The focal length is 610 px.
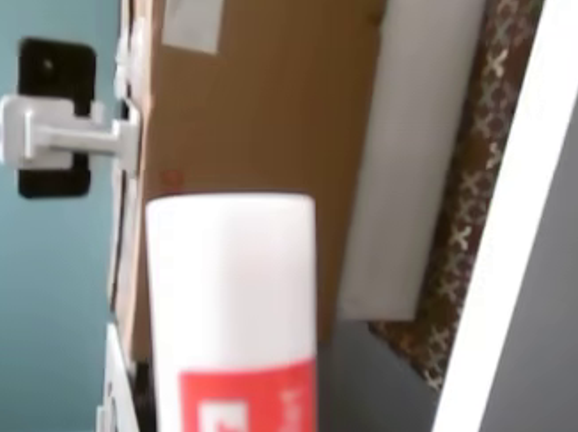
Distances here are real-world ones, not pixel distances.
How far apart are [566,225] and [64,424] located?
7.414 feet

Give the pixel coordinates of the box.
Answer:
[250, 96]

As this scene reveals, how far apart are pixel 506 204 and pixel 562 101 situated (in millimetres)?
76

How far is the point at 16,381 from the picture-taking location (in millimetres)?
2153

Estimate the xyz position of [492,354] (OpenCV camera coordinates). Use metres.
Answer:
(0.142, 0.098, 0.435)

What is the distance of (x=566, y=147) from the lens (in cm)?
38.5

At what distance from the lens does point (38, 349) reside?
214.9 cm

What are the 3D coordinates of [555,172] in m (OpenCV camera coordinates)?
(0.163, -0.026, 0.391)

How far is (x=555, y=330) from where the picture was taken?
381mm

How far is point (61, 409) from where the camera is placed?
2.227m

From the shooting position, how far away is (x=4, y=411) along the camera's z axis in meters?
2.163

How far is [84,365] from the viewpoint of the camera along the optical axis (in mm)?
2214

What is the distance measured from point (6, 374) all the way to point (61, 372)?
7.40 inches

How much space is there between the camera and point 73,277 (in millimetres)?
2129
